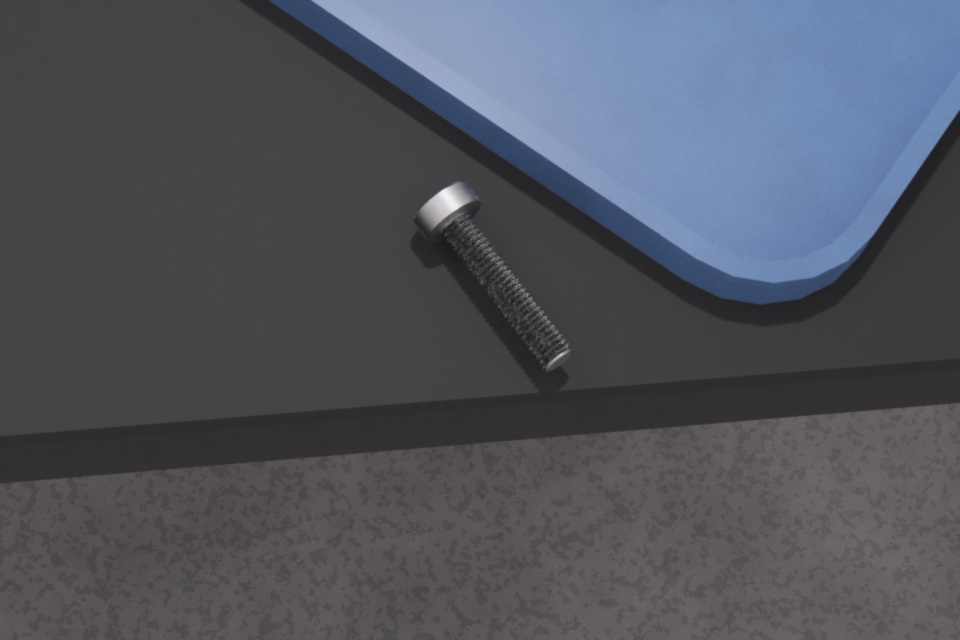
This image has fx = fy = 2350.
How far is the bolt at (490, 269) away from the surface at (9, 448)?
(A) 1.1 inches (B) 4.5 inches (C) 2.3 inches
Answer: B
which is nearer, the surface at (9, 448) or the surface at (350, 524)
(A) the surface at (350, 524) (B) the surface at (9, 448)
Answer: B
Report the point-to-point distance between the surface at (845, 97) and the surface at (841, 639).
(A) 10.9 inches (B) 24.7 inches (C) 7.2 inches (D) 16.4 inches
Answer: B
Is the gap between the camera and the surface at (841, 639) smaller than 60 inches?
(A) Yes (B) No
Answer: A
Estimate the true distance between the surface at (410, 521) and the surface at (527, 79).
(A) 24.1 inches (B) 15.5 inches
Answer: A
How far do you reckon the surface at (843, 433) is from the surface at (350, 524)?
(A) 43.5 inches (B) 10.0 inches (C) 20.8 inches (D) 4.8 inches
Answer: B
Determine whether the bolt at (490, 269) is located at a distance greater than 50 inches from the camera.
(A) No (B) Yes
Answer: A
Is it the case that the surface at (845, 97) is closer to the camera than the surface at (843, 433)?
(A) Yes (B) No
Answer: A
